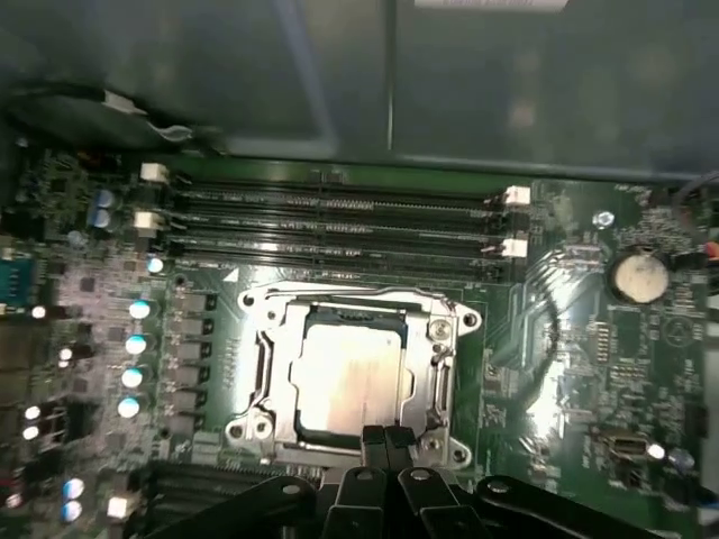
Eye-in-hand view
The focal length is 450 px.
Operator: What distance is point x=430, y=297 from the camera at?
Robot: around 0.188 meters
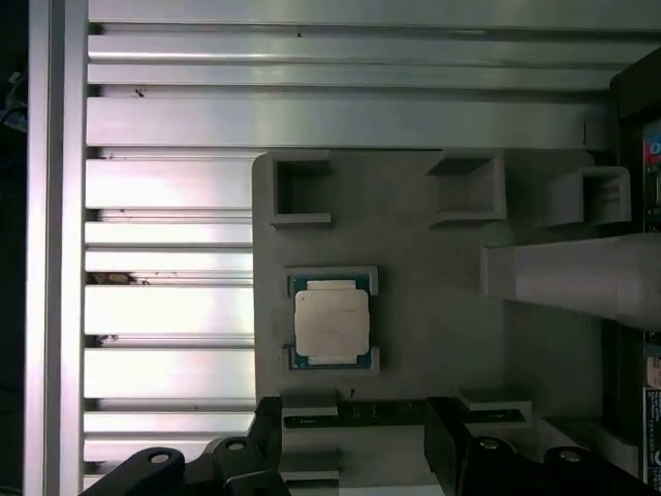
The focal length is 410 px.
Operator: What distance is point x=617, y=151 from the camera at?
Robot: around 0.249 meters
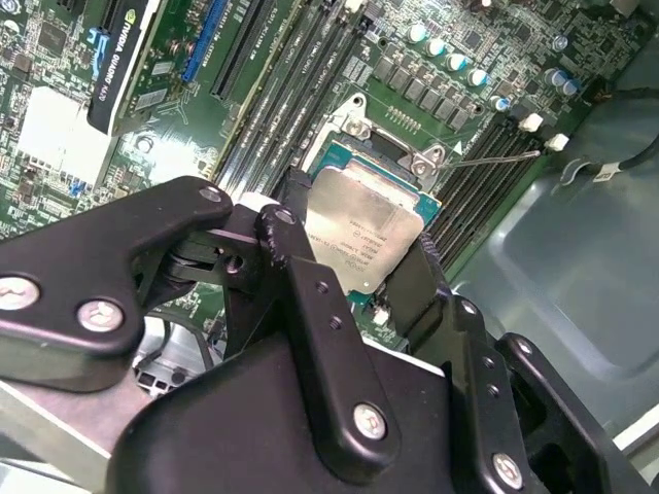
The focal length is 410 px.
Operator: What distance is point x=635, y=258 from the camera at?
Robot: around 0.173 meters
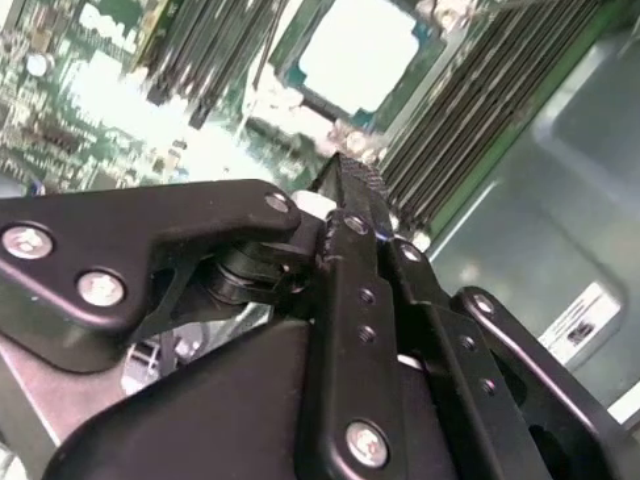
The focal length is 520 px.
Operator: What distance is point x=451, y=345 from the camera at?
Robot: around 0.096 meters
